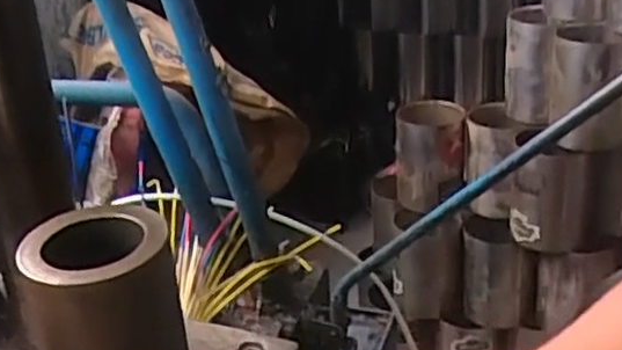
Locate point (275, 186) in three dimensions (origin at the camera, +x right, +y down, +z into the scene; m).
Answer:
(-0.064, 0.019, 1.371)

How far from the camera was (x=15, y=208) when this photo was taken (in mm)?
529

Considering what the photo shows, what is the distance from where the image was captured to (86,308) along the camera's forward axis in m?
0.420

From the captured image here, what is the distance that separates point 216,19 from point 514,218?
835mm

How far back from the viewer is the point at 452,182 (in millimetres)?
1082

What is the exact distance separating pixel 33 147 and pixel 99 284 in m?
0.157

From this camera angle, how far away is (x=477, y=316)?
42.97 inches

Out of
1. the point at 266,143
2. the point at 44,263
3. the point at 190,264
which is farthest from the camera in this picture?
the point at 266,143

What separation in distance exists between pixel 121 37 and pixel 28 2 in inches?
6.58

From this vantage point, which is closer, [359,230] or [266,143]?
[266,143]

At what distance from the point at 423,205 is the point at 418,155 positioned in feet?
0.230

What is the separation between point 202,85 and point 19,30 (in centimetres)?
19.3

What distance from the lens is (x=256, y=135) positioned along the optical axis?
1.252 meters

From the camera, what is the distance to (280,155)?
1298mm

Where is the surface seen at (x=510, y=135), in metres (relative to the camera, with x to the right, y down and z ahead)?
(0.246, -0.051, 0.997)

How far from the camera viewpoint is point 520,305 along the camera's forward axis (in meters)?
1.078

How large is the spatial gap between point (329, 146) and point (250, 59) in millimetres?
318

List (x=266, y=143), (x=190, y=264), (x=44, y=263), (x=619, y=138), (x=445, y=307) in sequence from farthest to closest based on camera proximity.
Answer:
(x=266, y=143)
(x=445, y=307)
(x=619, y=138)
(x=190, y=264)
(x=44, y=263)

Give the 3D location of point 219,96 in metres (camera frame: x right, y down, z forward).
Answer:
(-0.079, -0.067, 0.666)

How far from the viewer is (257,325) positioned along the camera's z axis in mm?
738

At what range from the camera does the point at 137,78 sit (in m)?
0.686

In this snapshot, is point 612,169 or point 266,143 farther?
point 266,143

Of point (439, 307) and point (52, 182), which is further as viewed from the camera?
point (439, 307)
